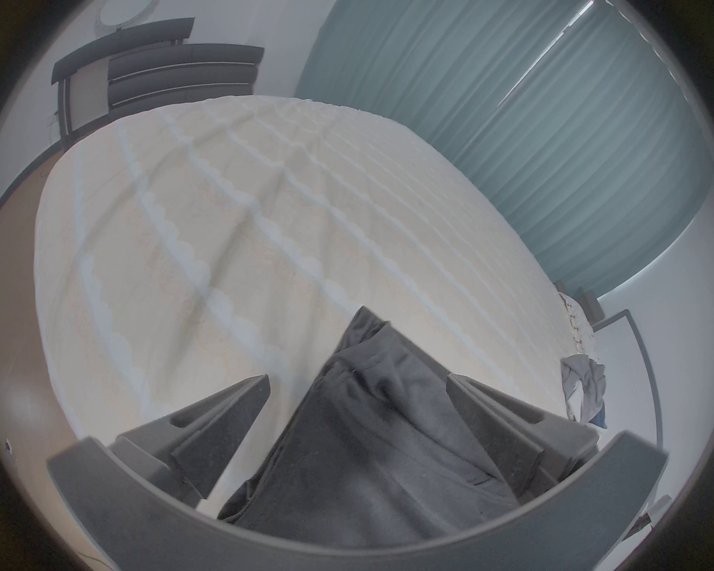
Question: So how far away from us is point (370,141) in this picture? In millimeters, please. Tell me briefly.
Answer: The range from the camera to point (370,141) is 422 millimeters.

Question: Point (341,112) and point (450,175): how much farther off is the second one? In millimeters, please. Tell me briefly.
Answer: The distance from the camera to point (450,175) exceeds that to point (341,112) by 205 millimeters.

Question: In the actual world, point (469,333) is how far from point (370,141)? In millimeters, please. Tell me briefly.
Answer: The distance of point (469,333) from point (370,141) is about 484 millimeters.

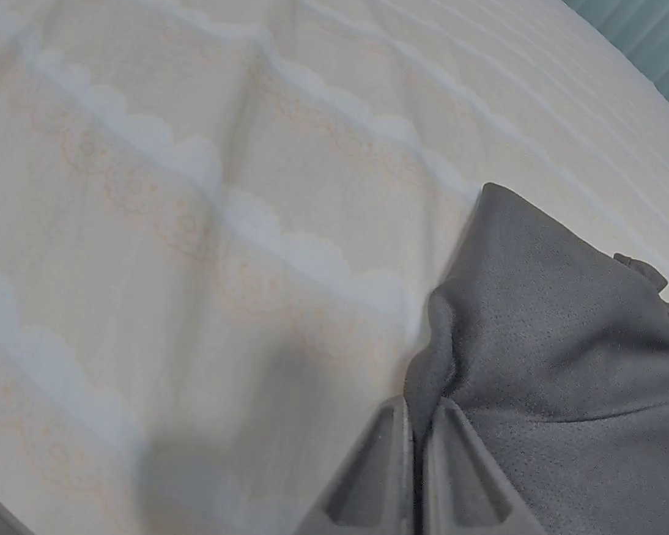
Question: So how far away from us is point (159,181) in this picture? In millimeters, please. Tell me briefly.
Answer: The range from the camera to point (159,181) is 105 millimeters.

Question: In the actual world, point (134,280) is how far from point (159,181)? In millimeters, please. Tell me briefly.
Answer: The distance of point (134,280) from point (159,181) is about 35 millimeters.

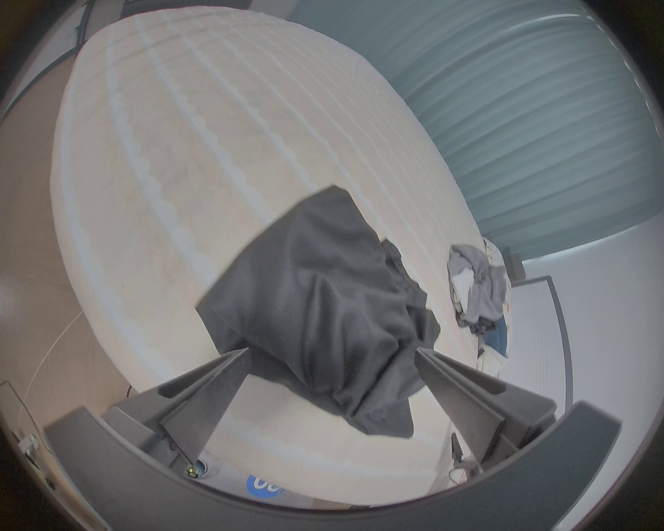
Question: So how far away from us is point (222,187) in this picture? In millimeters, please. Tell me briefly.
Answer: The range from the camera to point (222,187) is 146 millimeters.

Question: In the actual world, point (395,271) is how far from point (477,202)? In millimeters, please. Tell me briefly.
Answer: The distance of point (395,271) from point (477,202) is about 1521 millimeters.

